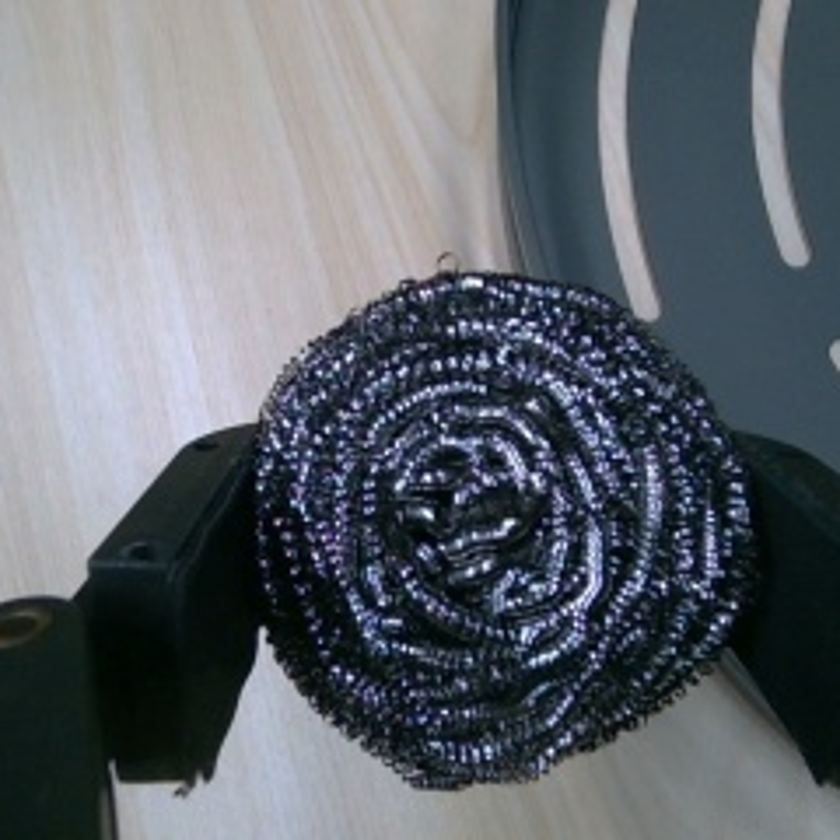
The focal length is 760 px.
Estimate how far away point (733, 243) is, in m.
0.193
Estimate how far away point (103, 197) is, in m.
0.215
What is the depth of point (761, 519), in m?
0.080
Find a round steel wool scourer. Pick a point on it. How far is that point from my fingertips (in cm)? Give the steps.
Where the fingertips would meet: pixel (471, 478), depth ≈ 11.2 cm
Round steel wool scourer: pixel (509, 526), depth ≈ 6.8 cm
Ahead = object depth − fingertip depth = 6.8 − 11.2 = -4.4 cm
Right of the fingertips ≈ 0.0 cm
Down from the fingertips ≈ 0.1 cm
Straight-line distance = √(ahead² + right² + down²) = √((-4.4)² + 0.0² + 0.1²) = 4.4 cm
